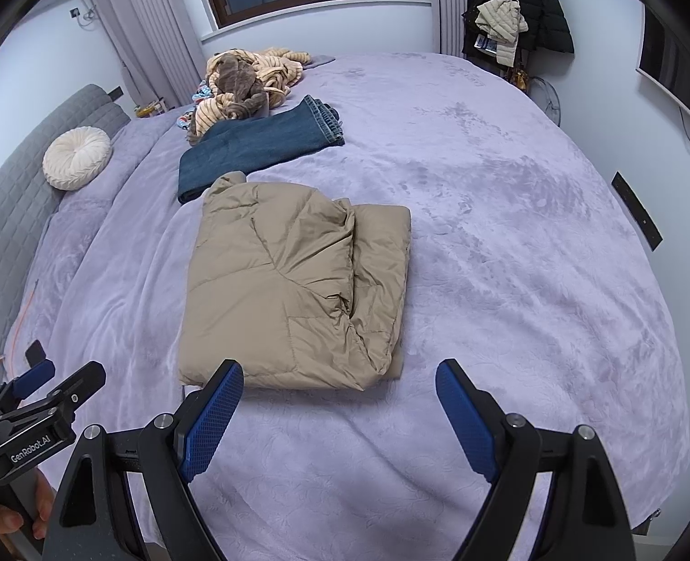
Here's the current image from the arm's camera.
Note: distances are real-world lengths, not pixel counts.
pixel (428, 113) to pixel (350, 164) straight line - 33.8 centimetres
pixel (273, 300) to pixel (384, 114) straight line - 63.6 centimetres
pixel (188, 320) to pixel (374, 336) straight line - 22.3 centimetres
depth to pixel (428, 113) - 65.3 centimetres
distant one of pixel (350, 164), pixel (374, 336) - Pixel (350, 164)
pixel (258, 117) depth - 69.9 centimetres
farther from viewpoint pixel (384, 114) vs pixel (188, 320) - Pixel (384, 114)
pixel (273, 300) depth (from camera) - 28.0 centimetres
